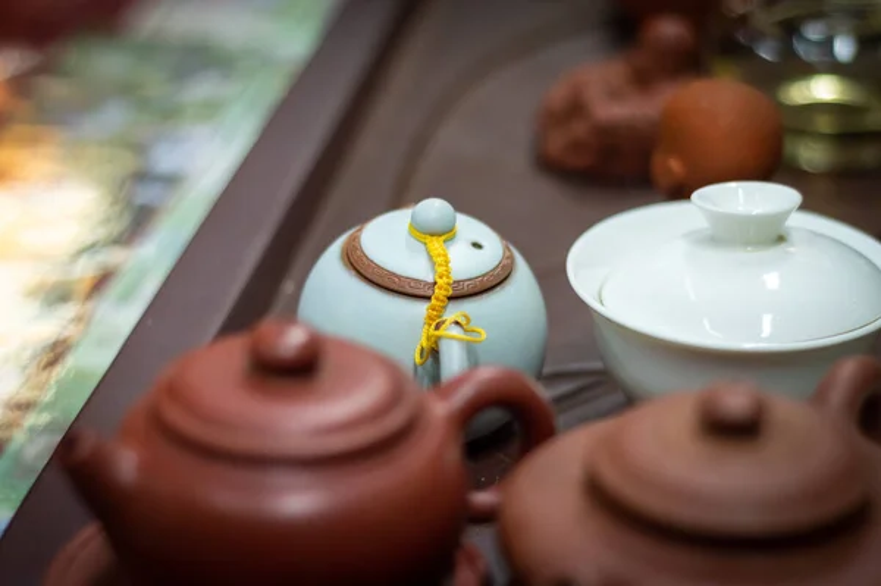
> What's the z-distance of the yellow tassel cord at x=441, y=301 from the camera?
~57.4 cm
